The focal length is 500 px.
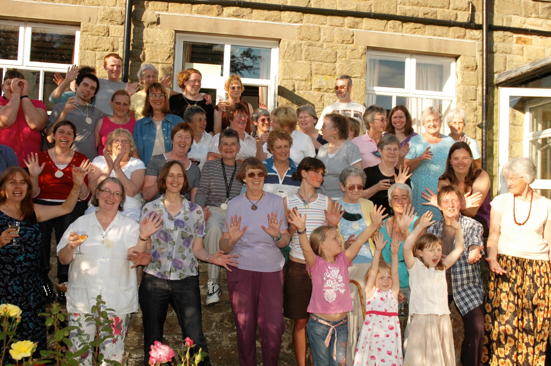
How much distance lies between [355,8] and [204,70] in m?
2.47

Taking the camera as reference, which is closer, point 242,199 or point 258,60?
point 242,199

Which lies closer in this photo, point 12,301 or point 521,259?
point 12,301

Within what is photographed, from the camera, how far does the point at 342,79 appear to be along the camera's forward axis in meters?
6.35

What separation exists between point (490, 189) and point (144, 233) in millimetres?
4305

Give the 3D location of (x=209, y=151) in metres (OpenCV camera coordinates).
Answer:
(-0.66, -0.31, 5.05)

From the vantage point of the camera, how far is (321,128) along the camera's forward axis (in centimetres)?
503

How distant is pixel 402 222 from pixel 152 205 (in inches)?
78.8

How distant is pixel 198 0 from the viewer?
284 inches

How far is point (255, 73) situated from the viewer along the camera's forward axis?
25.0 ft

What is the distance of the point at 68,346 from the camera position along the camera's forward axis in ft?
12.0

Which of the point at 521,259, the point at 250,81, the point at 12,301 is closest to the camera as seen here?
the point at 12,301

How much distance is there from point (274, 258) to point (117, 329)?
1501 mm

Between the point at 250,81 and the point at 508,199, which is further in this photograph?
the point at 250,81

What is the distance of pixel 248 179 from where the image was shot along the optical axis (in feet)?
13.2

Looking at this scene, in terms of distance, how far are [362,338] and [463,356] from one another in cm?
101

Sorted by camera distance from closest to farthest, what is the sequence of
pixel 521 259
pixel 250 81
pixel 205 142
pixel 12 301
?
1. pixel 12 301
2. pixel 521 259
3. pixel 205 142
4. pixel 250 81

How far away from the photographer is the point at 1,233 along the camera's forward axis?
3.43 metres

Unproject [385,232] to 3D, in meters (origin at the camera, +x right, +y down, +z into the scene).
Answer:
(0.93, 0.42, 4.24)

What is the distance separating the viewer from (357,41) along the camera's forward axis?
7.61 metres

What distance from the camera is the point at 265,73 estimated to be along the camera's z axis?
7629mm

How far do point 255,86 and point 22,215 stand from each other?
4587mm

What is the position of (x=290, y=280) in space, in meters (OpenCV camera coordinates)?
(0.12, 0.79, 4.06)
